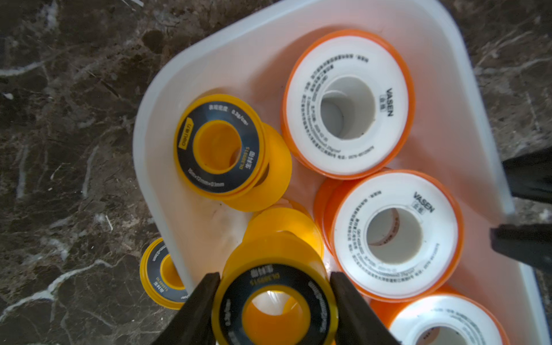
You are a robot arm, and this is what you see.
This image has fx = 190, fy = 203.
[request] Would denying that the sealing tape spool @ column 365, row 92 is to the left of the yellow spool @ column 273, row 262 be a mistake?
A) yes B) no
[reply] B
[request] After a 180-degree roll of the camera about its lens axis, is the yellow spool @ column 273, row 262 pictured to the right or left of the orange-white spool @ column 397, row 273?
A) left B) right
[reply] B
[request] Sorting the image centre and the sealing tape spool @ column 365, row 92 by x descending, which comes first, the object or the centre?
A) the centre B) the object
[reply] B
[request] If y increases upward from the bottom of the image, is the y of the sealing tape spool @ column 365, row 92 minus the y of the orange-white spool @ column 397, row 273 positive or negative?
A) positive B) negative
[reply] A
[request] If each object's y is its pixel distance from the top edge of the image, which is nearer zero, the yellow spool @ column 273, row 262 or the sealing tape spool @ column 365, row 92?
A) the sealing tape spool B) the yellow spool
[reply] A
